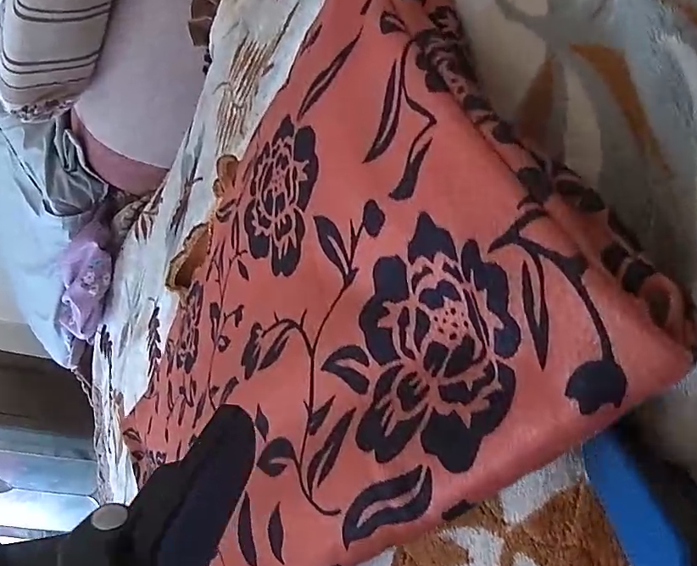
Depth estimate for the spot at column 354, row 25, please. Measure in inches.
Around 7.1 in.
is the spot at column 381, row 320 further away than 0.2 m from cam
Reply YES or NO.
NO
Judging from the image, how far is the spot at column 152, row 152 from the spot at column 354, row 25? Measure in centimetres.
About 61.4 cm.
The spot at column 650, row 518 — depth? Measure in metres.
Depth: 0.070 m.
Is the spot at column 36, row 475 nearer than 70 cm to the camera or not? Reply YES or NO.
NO
